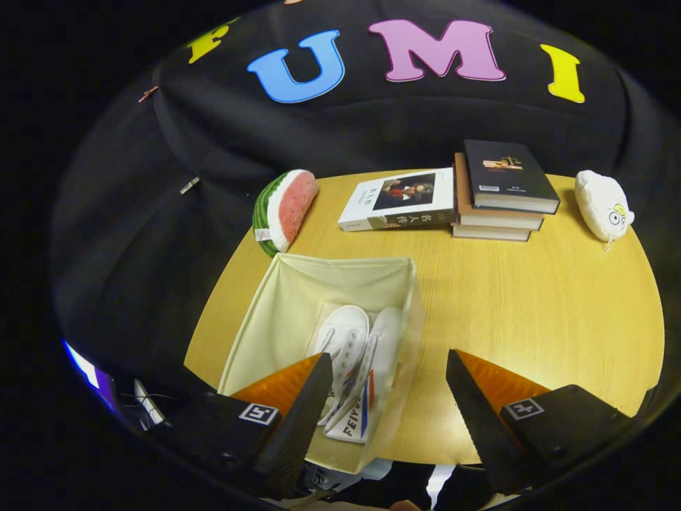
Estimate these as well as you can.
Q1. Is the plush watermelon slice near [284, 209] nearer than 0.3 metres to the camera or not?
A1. No

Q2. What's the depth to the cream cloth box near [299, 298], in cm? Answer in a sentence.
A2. The camera sees the cream cloth box near [299, 298] at a depth of 35.1 centimetres.

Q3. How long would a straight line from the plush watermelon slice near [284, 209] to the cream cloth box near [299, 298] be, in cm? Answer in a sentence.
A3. Taking depth into account, the plush watermelon slice near [284, 209] and the cream cloth box near [299, 298] are 30.8 centimetres apart.

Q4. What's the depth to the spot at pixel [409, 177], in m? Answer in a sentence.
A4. From the viewpoint of this photo, the spot at pixel [409, 177] is 0.525 metres away.

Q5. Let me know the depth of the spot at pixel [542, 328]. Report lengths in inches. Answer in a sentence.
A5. In this image, the depth of the spot at pixel [542, 328] is roughly 9.6 inches.

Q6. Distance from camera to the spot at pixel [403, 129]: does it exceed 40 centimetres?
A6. Yes

